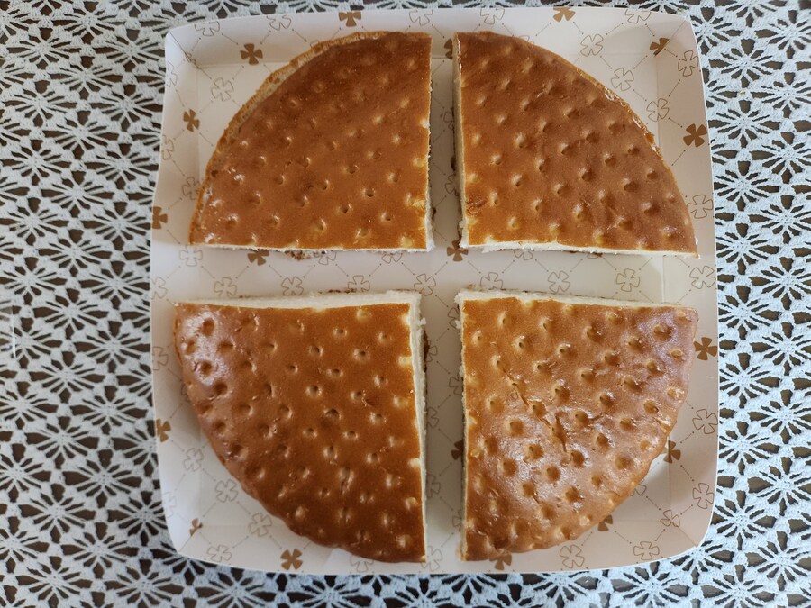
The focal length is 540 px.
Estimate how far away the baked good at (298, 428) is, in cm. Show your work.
Opposite edges: (375, 294), (375, 561)
Real size: about 15.2 cm
Size in pixels = 561 - 294 = 267 px
Depth = focal length * real size / size in pixels = 540 * 15.2 / 267 = 30.7 cm
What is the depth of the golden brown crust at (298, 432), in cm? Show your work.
Opposite edges: (366, 302), (367, 559)
Real size: about 14.6 cm
Size in pixels = sqrt((367 - 366)^2 + (559 - 302)^2) = 257 px
Depth = focal length * real size / size in pixels = 540 * 14.6 / 257 = 30.7 cm
